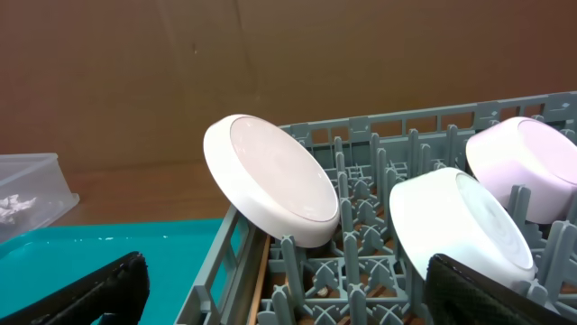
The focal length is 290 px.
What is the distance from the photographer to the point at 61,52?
615 mm

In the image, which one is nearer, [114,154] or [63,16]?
[63,16]

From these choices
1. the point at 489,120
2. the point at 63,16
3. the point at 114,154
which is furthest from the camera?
the point at 114,154

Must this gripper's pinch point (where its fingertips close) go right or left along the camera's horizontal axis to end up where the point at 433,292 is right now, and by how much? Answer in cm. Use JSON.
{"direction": "right", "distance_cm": 4.6}

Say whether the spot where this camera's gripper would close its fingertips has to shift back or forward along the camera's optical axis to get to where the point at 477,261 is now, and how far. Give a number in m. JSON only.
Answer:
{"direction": "forward", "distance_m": 0.093}

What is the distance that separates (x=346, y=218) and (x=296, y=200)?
0.308 ft

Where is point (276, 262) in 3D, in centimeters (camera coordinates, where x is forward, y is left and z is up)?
(33.3, 1.1, -11.5)

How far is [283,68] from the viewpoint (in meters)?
0.572

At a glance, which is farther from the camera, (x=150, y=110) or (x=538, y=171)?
(x=150, y=110)

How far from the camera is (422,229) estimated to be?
20.8cm

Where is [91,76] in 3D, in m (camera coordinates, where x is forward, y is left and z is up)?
(0.629, 0.422, 0.184)

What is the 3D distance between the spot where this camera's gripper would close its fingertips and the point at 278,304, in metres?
0.123

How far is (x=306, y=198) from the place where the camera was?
0.999ft

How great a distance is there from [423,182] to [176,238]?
344 mm

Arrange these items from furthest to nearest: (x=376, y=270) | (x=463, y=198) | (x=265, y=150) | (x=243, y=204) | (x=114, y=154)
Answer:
(x=114, y=154), (x=265, y=150), (x=376, y=270), (x=243, y=204), (x=463, y=198)

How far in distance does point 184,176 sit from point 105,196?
16.1 cm

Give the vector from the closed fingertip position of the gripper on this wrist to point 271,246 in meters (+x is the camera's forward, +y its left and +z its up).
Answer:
(0.263, 0.017, -0.070)

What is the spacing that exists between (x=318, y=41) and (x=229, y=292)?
1.507 feet

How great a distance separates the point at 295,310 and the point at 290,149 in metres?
0.180

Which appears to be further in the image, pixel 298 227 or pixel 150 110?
pixel 150 110

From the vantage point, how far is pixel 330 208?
0.325m

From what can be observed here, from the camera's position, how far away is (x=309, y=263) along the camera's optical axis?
0.319m

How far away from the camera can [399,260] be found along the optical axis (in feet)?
1.000

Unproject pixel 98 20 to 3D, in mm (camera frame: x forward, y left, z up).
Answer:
(576, 373, 280)

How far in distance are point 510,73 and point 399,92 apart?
0.195 metres

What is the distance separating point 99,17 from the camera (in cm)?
57.3

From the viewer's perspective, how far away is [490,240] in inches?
7.48
